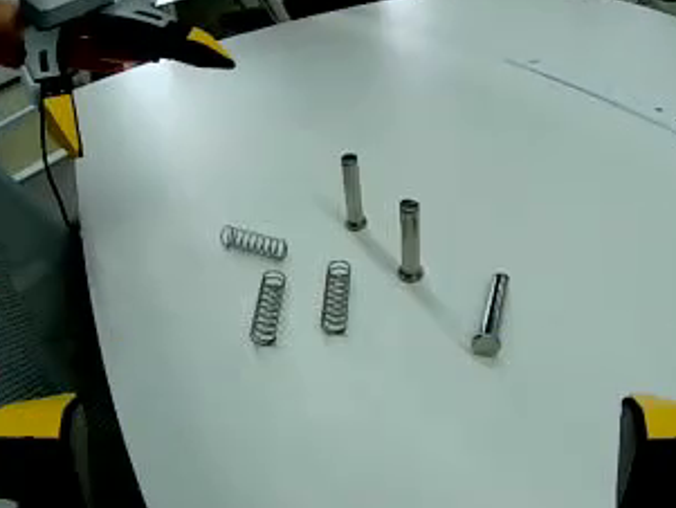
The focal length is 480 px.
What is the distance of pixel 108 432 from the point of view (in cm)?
25.2

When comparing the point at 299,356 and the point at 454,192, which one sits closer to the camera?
the point at 299,356

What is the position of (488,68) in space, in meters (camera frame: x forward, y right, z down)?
(0.575, 0.202, -0.244)

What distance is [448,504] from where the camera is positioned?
19.7cm

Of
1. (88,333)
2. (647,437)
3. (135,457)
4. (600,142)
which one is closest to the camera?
(647,437)

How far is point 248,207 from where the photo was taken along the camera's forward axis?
391mm

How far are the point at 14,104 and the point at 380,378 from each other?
13.261 feet

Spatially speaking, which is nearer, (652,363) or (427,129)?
(652,363)

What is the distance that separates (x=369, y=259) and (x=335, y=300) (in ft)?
0.148

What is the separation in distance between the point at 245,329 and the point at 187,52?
22.2cm

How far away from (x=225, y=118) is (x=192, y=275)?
0.268 m

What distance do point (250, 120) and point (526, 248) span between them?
1.138 ft

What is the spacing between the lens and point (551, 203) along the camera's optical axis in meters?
0.351

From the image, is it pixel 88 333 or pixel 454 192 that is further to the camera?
pixel 454 192

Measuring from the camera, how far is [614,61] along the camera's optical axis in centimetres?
57.4

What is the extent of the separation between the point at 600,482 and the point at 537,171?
0.903ft

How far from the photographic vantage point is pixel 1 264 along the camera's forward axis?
0.285m

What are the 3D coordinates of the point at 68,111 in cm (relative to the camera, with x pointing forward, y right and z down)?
(28.2, -19.1, -9.3)

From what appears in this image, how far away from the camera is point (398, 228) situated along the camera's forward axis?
351mm

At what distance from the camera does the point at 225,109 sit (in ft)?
1.828

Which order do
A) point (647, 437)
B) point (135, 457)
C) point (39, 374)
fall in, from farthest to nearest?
point (39, 374), point (135, 457), point (647, 437)

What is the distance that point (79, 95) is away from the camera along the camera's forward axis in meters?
0.695

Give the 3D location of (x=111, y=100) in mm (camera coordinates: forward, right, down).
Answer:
(648, -357, -227)
